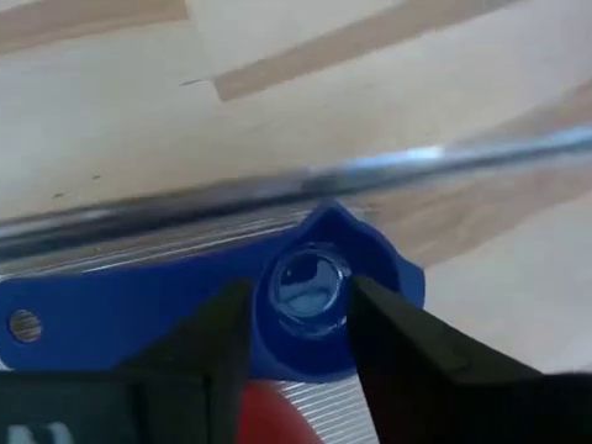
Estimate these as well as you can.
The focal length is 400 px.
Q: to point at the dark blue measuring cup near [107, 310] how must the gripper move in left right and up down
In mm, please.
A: 56 left, then 10 down
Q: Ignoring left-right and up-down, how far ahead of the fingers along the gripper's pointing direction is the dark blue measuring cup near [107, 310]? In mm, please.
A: 6
